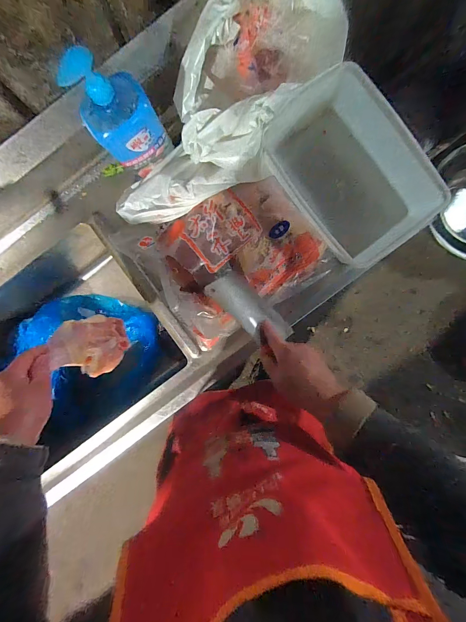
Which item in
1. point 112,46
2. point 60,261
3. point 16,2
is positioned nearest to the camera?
point 16,2

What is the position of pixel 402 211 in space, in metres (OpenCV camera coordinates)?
(0.374, -0.220, 0.637)

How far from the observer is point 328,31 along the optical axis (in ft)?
1.659

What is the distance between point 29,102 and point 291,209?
54.8 cm

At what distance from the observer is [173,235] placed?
577 millimetres

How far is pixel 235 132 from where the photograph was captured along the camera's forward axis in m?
0.527

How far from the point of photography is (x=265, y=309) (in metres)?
0.593

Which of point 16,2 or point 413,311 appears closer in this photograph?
point 16,2

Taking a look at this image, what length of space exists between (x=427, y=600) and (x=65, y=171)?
83.9cm

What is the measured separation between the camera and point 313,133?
648 mm

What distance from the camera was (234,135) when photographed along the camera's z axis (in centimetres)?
52.7

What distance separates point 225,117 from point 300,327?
3.692ft

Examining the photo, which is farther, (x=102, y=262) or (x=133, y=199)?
(x=102, y=262)

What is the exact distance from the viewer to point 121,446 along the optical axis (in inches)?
25.55

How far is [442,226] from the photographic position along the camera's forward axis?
4.388 feet

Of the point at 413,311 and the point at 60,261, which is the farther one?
the point at 413,311

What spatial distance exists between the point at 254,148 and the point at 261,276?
24.0cm

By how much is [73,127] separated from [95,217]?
180 mm

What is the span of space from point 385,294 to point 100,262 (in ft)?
4.919

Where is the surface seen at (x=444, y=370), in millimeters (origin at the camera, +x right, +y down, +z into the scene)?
(1132, 316, 1541)

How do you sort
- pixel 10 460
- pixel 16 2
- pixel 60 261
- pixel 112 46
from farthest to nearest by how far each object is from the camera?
pixel 60 261, pixel 112 46, pixel 16 2, pixel 10 460

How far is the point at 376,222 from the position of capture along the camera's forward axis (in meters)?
0.677

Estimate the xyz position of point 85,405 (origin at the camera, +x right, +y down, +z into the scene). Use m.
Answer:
(-0.449, 0.288, 0.880)
